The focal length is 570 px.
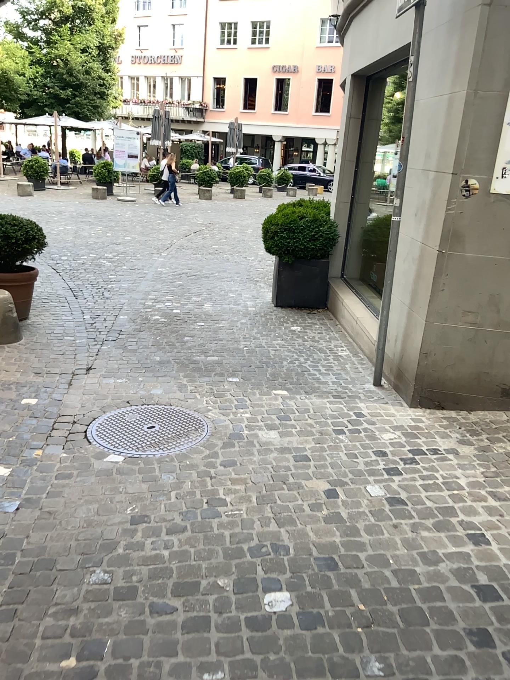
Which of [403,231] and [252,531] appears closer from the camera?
[252,531]

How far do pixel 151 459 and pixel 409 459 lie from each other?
1377mm

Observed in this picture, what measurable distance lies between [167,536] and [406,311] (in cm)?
231

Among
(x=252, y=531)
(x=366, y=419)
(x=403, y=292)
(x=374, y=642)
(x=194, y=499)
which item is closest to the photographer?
(x=374, y=642)

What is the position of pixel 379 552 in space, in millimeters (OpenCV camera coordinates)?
(508, 887, 2291)

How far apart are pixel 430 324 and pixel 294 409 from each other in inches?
41.3

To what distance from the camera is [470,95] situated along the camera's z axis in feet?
10.8

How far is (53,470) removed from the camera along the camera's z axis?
2844 millimetres

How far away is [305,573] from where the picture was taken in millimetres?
2158

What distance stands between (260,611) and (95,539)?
769mm

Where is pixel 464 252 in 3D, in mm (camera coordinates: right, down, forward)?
(1321, -502, 3559)

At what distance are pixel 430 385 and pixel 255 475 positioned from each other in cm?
158

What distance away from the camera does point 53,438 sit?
3.17 metres

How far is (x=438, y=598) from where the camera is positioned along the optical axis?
6.74ft

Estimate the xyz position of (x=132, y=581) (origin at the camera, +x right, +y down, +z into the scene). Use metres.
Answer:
(-0.45, 0.92, 2.09)

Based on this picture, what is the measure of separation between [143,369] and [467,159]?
2.66 metres

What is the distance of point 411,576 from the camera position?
7.07 feet

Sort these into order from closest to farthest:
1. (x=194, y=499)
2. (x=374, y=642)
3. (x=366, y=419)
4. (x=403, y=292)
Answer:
(x=374, y=642), (x=194, y=499), (x=366, y=419), (x=403, y=292)

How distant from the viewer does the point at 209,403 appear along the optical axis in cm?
377

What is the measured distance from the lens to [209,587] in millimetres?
2074

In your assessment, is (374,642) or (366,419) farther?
(366,419)

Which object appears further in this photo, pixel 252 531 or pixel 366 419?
pixel 366 419

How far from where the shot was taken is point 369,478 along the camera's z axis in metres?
2.86
